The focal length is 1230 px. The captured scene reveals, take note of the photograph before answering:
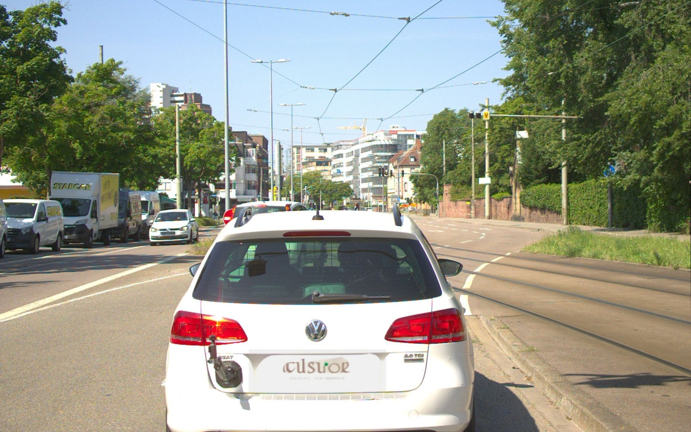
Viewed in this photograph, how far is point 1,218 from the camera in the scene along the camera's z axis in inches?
1457

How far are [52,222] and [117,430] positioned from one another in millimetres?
36059

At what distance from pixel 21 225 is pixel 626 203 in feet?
102

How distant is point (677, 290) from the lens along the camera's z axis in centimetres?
2065

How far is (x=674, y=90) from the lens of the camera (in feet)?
146

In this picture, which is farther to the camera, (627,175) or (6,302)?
(627,175)

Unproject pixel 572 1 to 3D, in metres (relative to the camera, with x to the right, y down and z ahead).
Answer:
(9.47, -8.62, 50.85)

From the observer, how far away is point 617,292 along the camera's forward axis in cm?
1994

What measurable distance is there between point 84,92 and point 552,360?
5024cm

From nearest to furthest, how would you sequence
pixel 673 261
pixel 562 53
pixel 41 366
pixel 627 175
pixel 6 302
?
pixel 41 366 → pixel 6 302 → pixel 673 261 → pixel 562 53 → pixel 627 175

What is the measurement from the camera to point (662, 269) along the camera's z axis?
26.1m

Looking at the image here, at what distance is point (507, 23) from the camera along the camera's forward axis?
5529 centimetres

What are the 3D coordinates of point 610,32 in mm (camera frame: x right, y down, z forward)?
(11239, -7473, 51807)

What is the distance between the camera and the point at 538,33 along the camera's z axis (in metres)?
51.3

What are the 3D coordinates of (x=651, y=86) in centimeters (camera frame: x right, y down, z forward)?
(1124, -454, 4494)

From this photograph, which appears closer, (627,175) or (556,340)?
(556,340)

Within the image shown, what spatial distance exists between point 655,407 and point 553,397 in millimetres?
1126

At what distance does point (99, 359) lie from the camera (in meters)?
12.3

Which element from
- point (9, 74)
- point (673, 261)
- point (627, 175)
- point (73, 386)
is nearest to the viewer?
point (73, 386)

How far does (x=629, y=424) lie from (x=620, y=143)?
4597cm

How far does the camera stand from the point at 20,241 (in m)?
41.8

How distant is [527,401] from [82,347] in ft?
18.7

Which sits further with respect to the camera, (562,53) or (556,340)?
(562,53)
